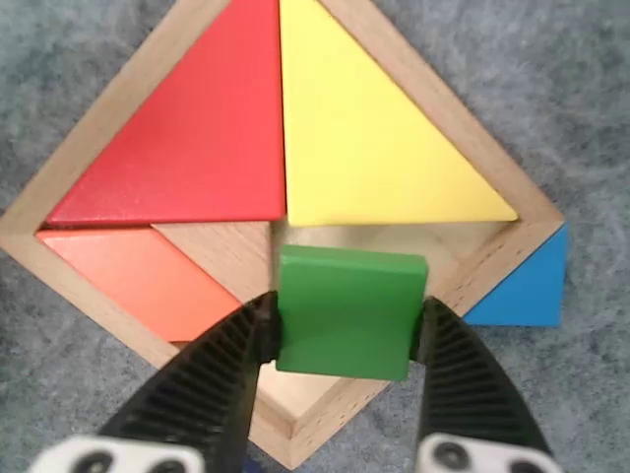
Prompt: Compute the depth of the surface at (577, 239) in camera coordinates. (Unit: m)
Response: 0.146 meters

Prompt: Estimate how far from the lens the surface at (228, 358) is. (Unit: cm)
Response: 9.6 centimeters

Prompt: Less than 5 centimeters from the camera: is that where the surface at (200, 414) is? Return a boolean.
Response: false

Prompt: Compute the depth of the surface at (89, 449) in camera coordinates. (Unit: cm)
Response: 7.1 centimeters

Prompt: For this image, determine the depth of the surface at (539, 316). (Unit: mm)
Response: 143 millimeters

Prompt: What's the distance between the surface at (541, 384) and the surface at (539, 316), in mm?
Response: 32 millimeters

